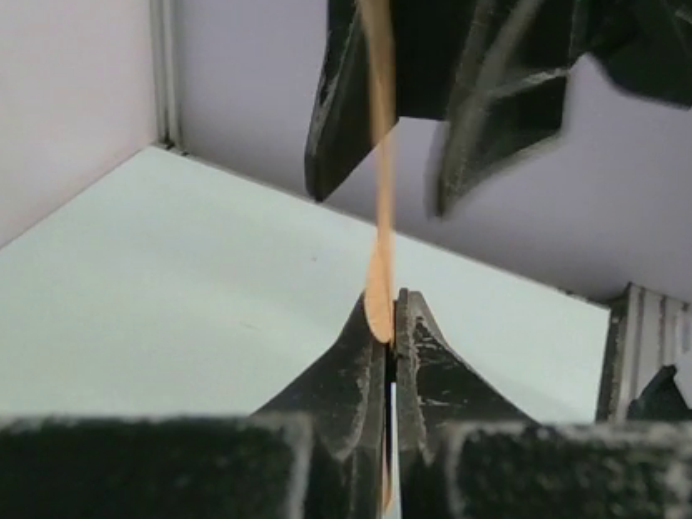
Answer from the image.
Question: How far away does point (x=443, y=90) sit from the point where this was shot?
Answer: Roughly 228 millimeters

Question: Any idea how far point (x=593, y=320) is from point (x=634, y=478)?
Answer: Roughly 842 millimeters

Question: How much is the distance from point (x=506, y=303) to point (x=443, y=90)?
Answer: Roughly 627 millimeters

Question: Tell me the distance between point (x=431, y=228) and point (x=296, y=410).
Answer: Roughly 880 millimeters

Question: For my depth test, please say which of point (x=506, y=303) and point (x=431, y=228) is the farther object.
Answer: Point (x=431, y=228)

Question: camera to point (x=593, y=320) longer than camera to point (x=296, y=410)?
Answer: Yes

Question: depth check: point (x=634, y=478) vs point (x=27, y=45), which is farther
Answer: Point (x=27, y=45)

